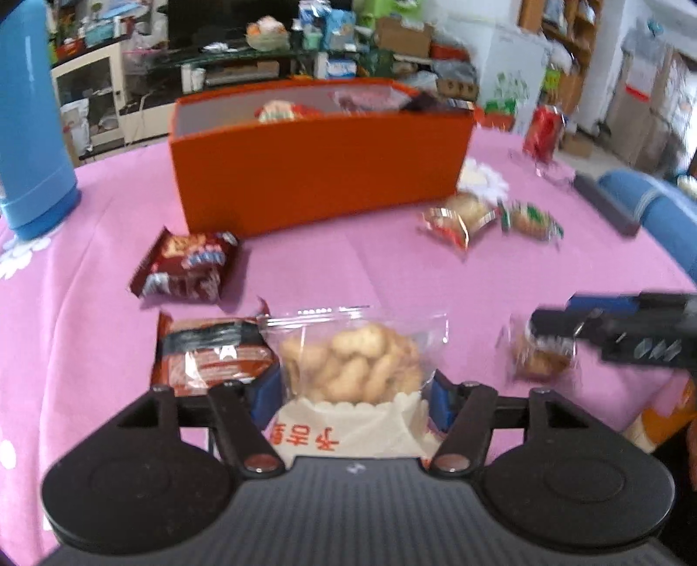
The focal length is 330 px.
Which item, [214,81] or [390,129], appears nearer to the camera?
[390,129]

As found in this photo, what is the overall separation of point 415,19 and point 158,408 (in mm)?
2153

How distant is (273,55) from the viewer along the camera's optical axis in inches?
49.18

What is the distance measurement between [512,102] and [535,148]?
146.4cm

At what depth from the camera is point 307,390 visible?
0.135 meters

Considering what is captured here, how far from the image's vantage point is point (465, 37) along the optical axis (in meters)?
1.458

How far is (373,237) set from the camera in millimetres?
288

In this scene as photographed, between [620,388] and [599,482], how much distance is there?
0.759 ft

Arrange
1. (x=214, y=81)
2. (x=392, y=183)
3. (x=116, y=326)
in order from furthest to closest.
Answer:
(x=214, y=81) → (x=392, y=183) → (x=116, y=326)

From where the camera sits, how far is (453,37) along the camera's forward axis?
53.93 inches

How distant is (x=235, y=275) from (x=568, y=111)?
310.9 cm

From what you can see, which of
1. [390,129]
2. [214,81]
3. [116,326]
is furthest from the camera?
[214,81]

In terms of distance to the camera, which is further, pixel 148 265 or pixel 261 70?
pixel 261 70

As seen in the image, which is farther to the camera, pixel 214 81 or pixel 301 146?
pixel 214 81

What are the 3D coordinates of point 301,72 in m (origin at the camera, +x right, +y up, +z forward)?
(-0.289, 1.105, 1.364)

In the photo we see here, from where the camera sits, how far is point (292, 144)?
226 millimetres

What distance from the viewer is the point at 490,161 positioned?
1.551ft

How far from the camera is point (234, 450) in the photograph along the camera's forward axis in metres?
0.063

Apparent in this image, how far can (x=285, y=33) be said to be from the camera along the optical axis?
3.808 feet

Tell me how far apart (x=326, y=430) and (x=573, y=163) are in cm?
264.8

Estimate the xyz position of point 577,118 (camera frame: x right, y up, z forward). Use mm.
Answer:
(2595, 2025, 2787)

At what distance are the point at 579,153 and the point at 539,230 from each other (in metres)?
2.630

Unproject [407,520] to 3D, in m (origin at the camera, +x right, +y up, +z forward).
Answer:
(0.008, -0.039, 0.044)
